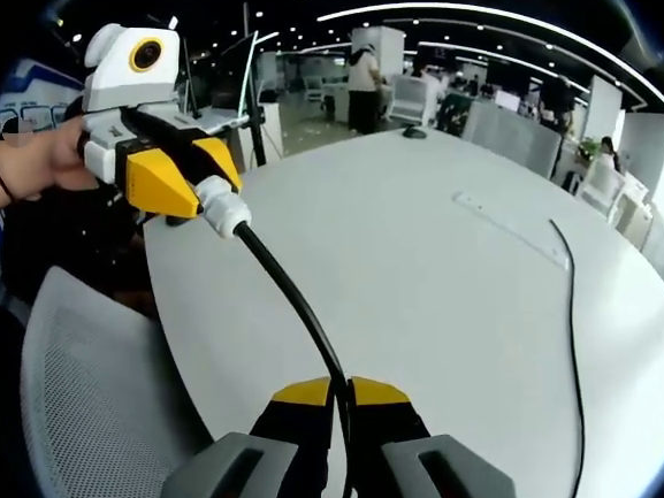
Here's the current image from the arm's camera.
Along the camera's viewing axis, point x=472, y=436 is sixteen centimetres out.
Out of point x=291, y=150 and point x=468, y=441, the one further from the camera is point x=291, y=150.
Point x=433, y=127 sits two hundred thirty-eight centimetres from the camera.
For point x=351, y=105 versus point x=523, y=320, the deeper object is point x=351, y=105.
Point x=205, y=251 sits thirty-seven centimetres from the camera.
